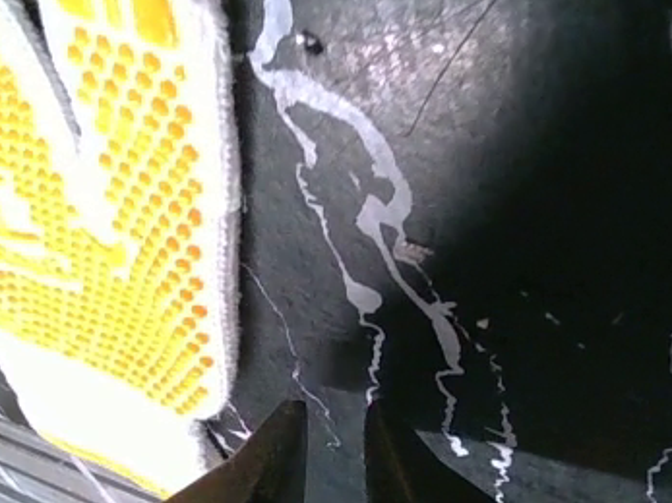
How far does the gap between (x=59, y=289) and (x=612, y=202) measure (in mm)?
123

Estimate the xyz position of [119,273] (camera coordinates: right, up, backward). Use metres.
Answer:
(-0.043, -0.005, -0.152)

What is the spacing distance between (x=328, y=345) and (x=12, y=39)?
7.4 cm

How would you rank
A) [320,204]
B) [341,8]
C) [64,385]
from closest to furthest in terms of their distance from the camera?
1. [341,8]
2. [320,204]
3. [64,385]

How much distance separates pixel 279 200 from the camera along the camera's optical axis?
12.4cm

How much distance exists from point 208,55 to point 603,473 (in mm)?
92

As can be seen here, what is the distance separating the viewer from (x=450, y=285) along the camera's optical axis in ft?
0.381

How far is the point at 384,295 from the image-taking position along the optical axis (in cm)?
12.5

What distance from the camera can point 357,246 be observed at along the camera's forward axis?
0.397 ft

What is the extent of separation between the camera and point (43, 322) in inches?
7.27

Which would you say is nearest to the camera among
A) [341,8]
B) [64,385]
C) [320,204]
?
[341,8]

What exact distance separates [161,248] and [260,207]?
0.023m

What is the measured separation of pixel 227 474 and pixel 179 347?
6.3 centimetres

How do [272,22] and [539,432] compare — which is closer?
[272,22]

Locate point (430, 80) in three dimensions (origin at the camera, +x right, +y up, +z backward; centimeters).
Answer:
(1.2, 2.1, -9.5)

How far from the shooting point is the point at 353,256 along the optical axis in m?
0.123

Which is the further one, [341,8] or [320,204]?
[320,204]

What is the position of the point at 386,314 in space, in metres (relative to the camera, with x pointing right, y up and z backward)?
(0.009, -0.011, -0.129)

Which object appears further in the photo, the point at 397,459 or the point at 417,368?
the point at 417,368

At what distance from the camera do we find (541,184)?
9.6 centimetres

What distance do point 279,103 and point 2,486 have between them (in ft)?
1.094

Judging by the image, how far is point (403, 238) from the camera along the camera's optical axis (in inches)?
4.52

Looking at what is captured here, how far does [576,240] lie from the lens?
0.324ft
